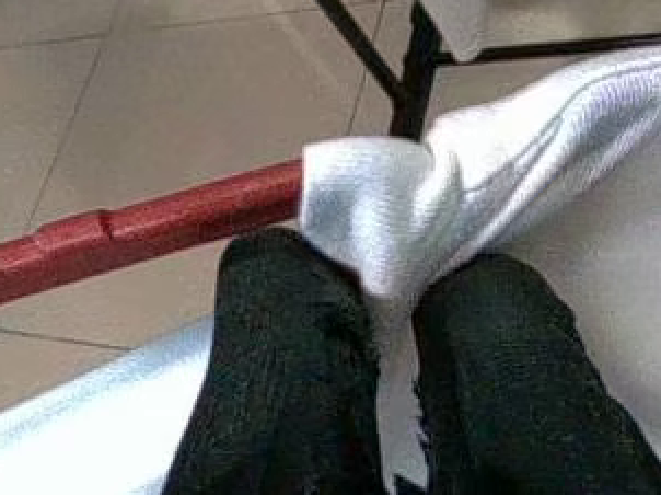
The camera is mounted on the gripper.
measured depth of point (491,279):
7.8 cm
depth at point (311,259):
7.9 cm
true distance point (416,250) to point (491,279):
0.8 cm
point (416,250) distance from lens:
8.3 cm
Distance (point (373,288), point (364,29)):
112.9 cm
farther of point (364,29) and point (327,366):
point (364,29)
